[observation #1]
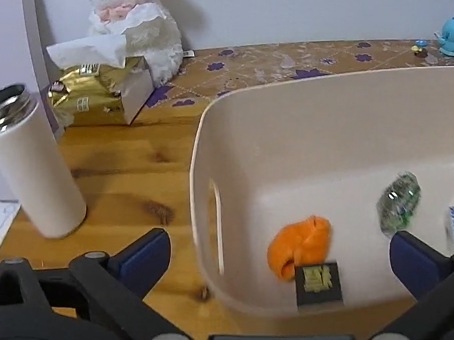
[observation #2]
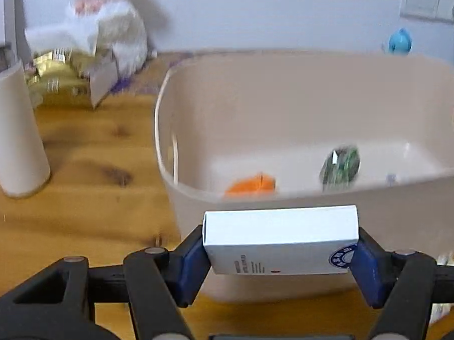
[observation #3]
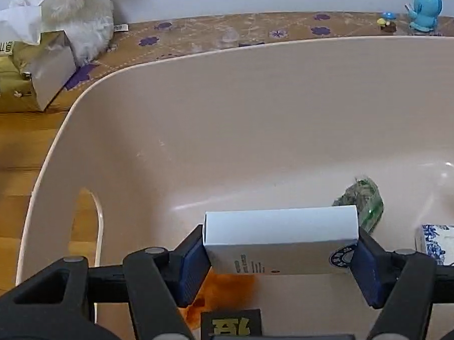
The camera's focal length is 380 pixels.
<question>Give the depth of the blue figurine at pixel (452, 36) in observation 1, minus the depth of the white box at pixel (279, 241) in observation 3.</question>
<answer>468 mm</answer>
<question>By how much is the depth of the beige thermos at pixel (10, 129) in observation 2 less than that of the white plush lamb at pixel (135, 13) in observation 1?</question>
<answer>211 mm</answer>
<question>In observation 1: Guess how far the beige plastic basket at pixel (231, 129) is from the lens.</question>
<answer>Around 313 mm</answer>
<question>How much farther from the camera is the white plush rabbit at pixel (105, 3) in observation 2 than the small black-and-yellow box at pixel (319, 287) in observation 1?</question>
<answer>281 mm</answer>
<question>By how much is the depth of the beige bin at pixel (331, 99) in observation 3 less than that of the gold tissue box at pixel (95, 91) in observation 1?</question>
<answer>216 mm</answer>
